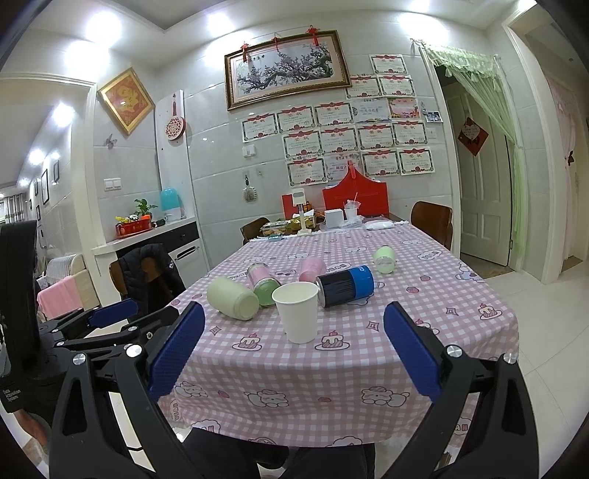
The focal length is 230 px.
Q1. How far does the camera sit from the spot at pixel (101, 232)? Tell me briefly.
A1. Close to 1.14m.

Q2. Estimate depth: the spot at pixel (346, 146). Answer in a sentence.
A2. That's 1.50m.

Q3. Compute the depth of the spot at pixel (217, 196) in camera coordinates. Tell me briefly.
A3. Approximately 1.76m.

